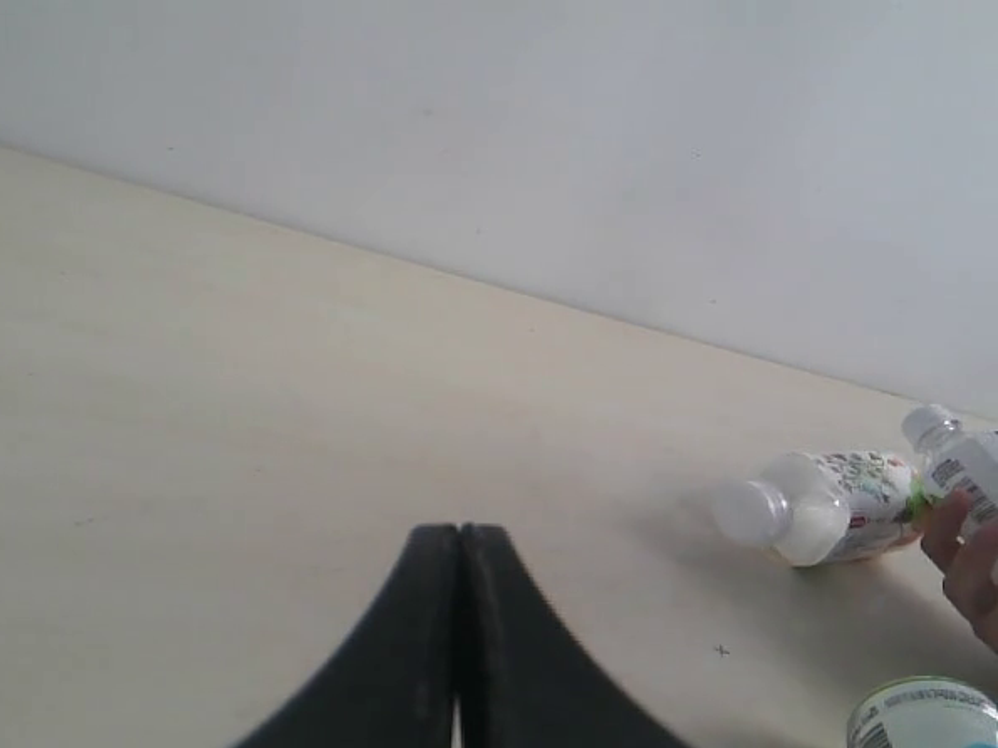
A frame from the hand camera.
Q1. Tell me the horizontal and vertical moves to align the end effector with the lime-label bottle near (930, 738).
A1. The offset is 0.199 meters to the right and 0.201 meters down.

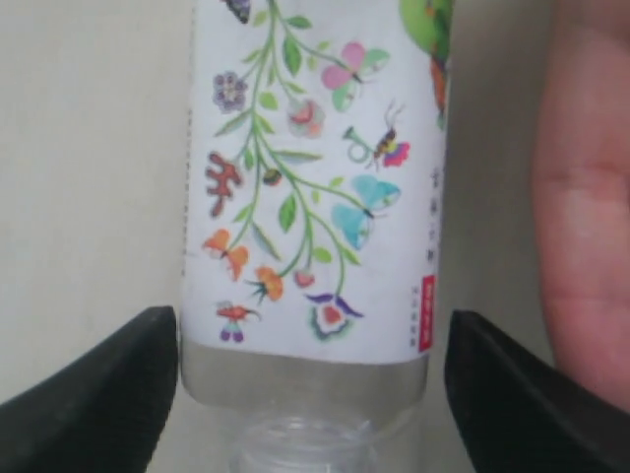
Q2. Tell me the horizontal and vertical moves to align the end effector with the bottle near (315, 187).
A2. The offset is 0.001 meters to the left and 0.041 meters up.

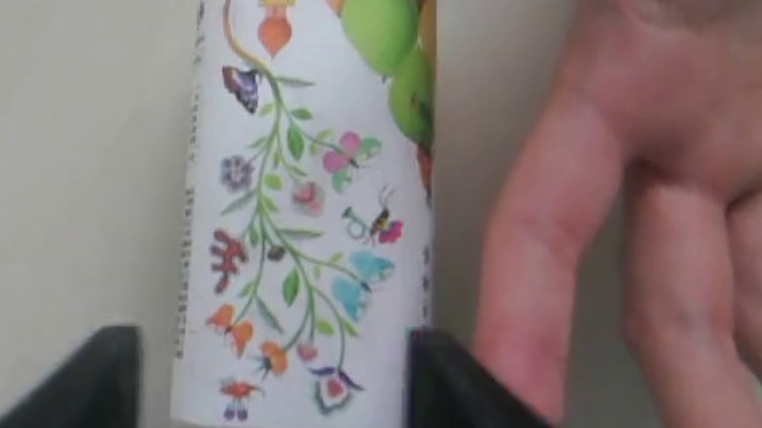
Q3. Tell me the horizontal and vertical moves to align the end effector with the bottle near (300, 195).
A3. The offset is 0.005 meters to the right and 0.003 meters up.

